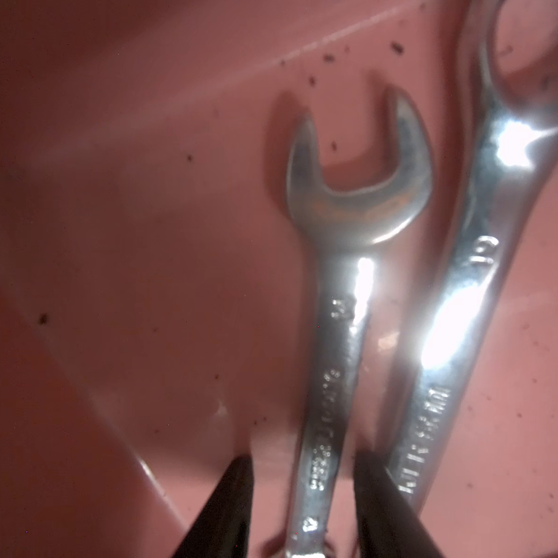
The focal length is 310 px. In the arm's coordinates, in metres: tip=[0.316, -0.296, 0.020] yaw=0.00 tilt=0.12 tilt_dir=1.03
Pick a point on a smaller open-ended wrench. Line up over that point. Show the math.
Smaller open-ended wrench: pixel (349, 222)
Spot straight below the gripper: (310, 458)
Gap right in the image: about 0.008 m
Gap up in the image: about 0.068 m
Image right, in the arm's axes = (cos(yaw), sin(yaw)) = (cos(0.00), sin(0.00)) = (1.000, 0.000)
Image up, in the arm's axes = (-sin(yaw), cos(yaw)) = (0.000, 1.000)
Move = gap right * image right + gap up * image up = 0.008 * (1.000, 0.000) + 0.068 * (0.000, 1.000) = (0.008, 0.068) m
Goal = tip + move = (0.316, -0.296) + (0.008, 0.068) = (0.324, -0.228) m
Length of the move = sqrt(0.008^2 + 0.068^2) = 0.068 m
Lined up before moving (within 0.02 m)? 0.068 >= 0.02, so no
